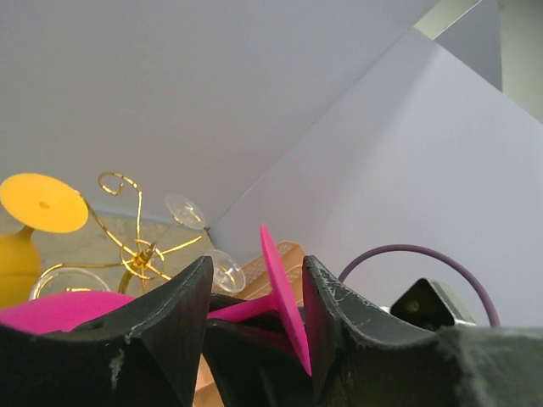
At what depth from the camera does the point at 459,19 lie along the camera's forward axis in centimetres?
101.1

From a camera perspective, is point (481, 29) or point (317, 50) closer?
point (317, 50)

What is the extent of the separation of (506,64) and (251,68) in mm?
1937

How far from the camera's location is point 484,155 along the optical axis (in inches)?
31.80

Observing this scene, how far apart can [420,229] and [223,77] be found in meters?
0.622

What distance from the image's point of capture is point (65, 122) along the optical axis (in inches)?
25.70

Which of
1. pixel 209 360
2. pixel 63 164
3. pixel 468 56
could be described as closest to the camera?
pixel 209 360

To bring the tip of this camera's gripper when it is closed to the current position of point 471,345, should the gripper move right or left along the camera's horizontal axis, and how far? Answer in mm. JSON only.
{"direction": "right", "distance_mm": 27}

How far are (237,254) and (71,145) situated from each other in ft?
2.010

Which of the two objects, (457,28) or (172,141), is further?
(457,28)

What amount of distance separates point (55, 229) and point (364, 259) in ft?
2.546

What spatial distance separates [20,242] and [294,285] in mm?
674

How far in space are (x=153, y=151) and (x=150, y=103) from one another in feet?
0.456

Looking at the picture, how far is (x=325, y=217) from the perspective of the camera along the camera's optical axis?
3.275ft

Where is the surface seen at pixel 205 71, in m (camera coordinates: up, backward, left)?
(0.297, -0.724, 0.154)

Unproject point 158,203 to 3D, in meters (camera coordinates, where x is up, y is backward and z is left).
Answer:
(0.010, -0.977, 0.349)

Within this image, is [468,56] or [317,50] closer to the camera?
[317,50]

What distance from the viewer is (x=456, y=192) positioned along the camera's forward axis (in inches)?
32.64

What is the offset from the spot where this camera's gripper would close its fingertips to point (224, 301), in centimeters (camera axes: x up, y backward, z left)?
(-2.3, -1.9, 1.8)

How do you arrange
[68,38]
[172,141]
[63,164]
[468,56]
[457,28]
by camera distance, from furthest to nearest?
[468,56] → [457,28] → [172,141] → [63,164] → [68,38]

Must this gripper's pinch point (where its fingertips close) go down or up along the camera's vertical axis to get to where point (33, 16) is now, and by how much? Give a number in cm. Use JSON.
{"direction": "up", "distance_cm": 31.8}

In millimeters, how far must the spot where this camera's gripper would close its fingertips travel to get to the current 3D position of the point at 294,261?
783

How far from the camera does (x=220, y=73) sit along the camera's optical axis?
29.34 inches

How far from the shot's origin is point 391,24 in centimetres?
89.6

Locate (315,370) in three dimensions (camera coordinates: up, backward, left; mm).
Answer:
(-54, -109, -13)

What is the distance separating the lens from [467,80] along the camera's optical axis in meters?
0.850

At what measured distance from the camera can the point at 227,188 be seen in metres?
1.100
